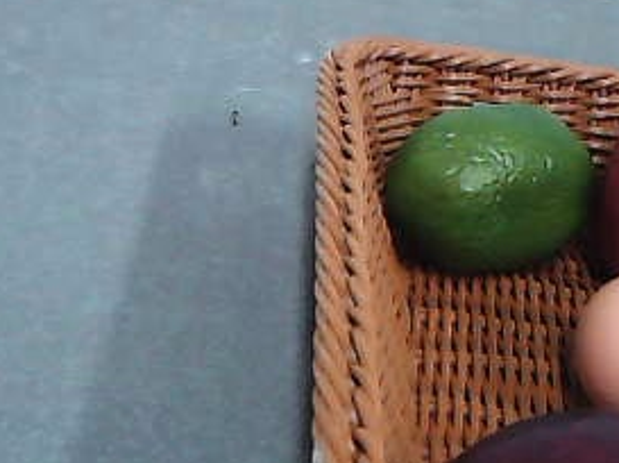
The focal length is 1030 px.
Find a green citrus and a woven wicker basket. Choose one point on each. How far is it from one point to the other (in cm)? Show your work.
Green citrus: pixel (488, 180), depth ≈ 33.5 cm
Woven wicker basket: pixel (434, 359), depth ≈ 32.3 cm
Gap in the image plane ≈ 6.0 cm
Depth gap = 33.5 − 32.3 = 1.2 cm
Straight-line distance = √(gap in the image plane² + depth gap²) = √(6.0² + 1.2²) = 6.1 cm
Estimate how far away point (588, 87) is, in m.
0.41
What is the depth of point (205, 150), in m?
0.44
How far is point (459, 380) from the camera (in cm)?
31.7
